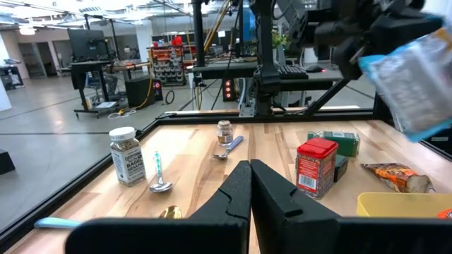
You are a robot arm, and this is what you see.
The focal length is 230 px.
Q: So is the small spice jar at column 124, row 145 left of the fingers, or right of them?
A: left
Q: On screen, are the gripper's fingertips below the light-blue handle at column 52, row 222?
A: no
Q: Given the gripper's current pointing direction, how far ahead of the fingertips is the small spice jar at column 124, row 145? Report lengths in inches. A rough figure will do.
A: approximately 11 inches
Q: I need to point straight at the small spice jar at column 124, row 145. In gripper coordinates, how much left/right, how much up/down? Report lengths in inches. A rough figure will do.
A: left 8 inches and down 5 inches
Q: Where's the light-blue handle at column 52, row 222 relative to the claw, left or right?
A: left
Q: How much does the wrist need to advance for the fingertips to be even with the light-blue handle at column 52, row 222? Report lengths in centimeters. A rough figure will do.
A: approximately 18 centimeters
